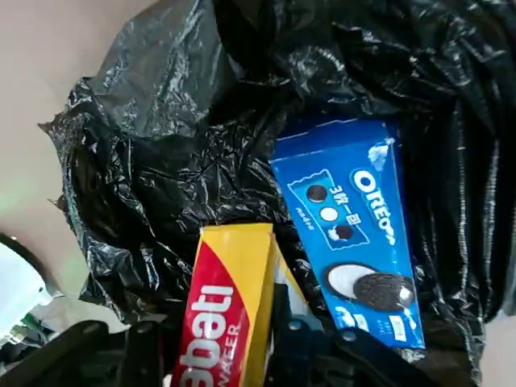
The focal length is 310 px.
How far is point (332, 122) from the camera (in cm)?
16.0
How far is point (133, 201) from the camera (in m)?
0.28
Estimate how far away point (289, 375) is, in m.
0.08
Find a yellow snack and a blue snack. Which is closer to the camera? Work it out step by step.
Yellow snack: at (221, 314), depth: about 11.0 cm
Blue snack: at (355, 226), depth: about 17.3 cm
Depths: 11.0 < 17.3
Answer: yellow snack
